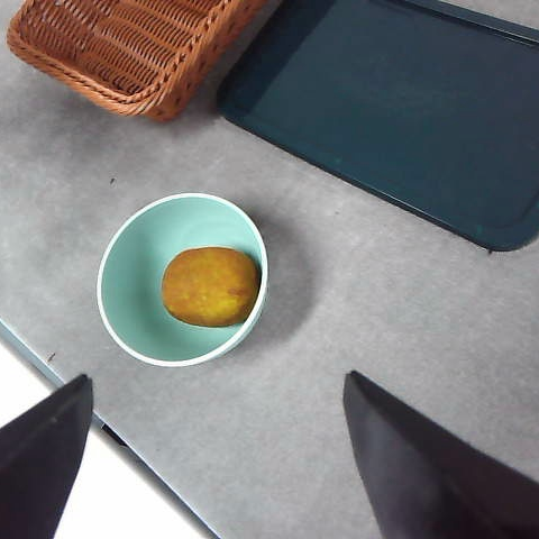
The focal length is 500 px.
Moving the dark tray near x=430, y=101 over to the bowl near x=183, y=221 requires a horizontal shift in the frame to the left.
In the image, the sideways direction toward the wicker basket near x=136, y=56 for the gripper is left.
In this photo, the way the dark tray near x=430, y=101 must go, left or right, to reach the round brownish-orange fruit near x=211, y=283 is left.
